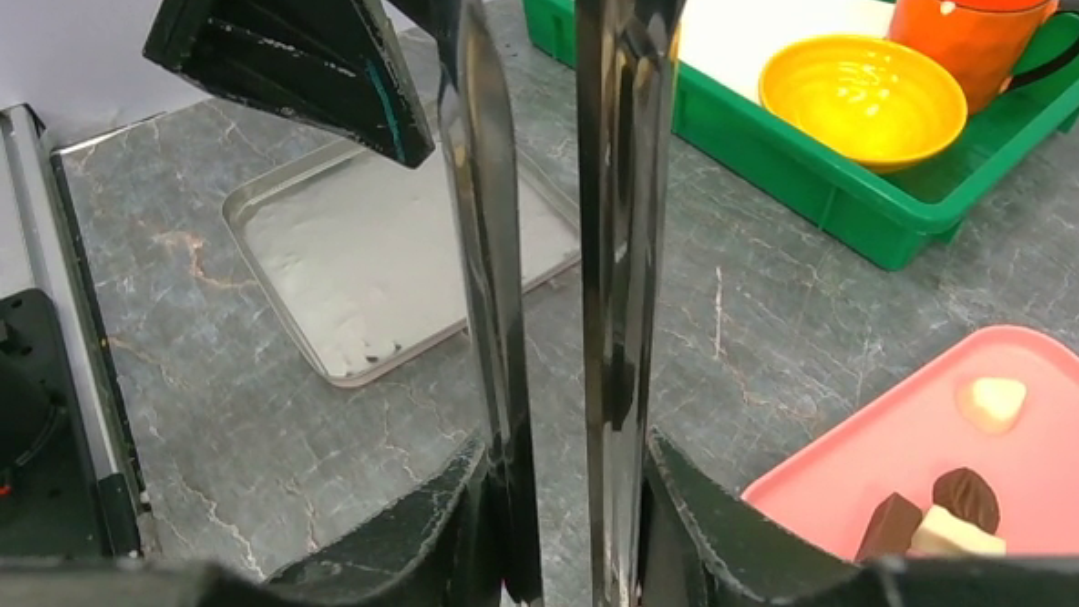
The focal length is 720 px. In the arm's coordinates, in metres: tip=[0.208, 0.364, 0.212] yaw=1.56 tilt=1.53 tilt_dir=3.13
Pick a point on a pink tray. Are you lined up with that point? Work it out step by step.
Pink tray: at (1076, 474)
Going straight down, the gripper lands at: (571, 434)
Offset right in the image ≈ 0.241 m
Offset up in the image ≈ 0.082 m, after correcting for the viewing angle (in raw pixels, the point is below the landing spot)
Image right, in the arm's axes = (cos(yaw), sin(yaw)) = (cos(1.56), sin(1.56)) = (0.011, 1.000)
Image up, in the arm's axes = (-sin(yaw), cos(yaw)) = (-1.000, 0.011)
Move = offset right × image right + offset up × image up = 0.241 × (0.011, 1.000) + 0.082 × (-1.000, 0.011) = (-0.079, 0.242) m
New position = tip + move = (0.208, 0.364) + (-0.079, 0.242) = (0.129, 0.606) m
Distance to move = √((-0.079)² + 0.242²) = 0.255 m
Lined up (within 0.02 m)? 0.255 ≥ 0.02, so no
